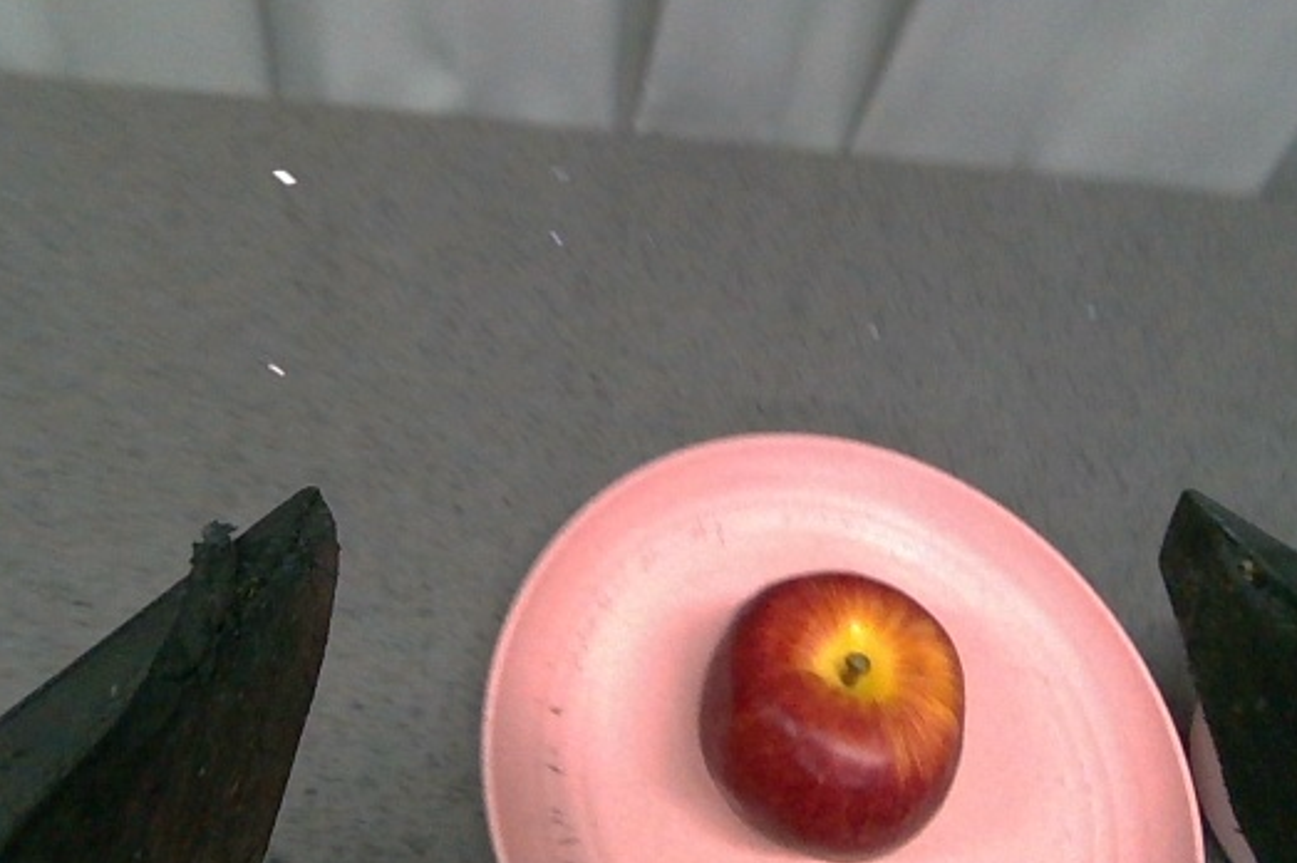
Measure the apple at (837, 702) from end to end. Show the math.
Physical size ≈ 7.7 cm
Edge pixels: (790, 844), (878, 581)
Size in pixels = √((878 - 790)² + (844 - 581)²) = 277 px
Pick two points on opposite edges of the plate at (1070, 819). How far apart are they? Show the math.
Physical size ≈ 22.2 cm
Edge pixels: (489, 679), (1149, 679)
Size in pixels = 1149 - 489 = 660 px
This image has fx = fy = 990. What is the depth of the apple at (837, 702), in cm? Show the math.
Depth = focal length × physical size / size in pixels = 990 × 7.7 / 277 = 27.5 cm
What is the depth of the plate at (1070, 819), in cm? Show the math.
Depth = focal length × physical size / size in pixels = 990 × 22.2 / 660 = 33.3 cm
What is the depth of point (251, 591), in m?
0.081
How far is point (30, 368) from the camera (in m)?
0.402
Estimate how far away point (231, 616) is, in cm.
7.8
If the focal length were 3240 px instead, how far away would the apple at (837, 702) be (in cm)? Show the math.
Depth = focal length × physical size / size in pixels = 3240 × 7.7 / 277 = 90.1 cm
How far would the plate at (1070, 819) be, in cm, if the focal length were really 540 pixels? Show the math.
Depth = focal length × physical size / size in pixels = 540 × 22.2 / 660 = 18.2 cm
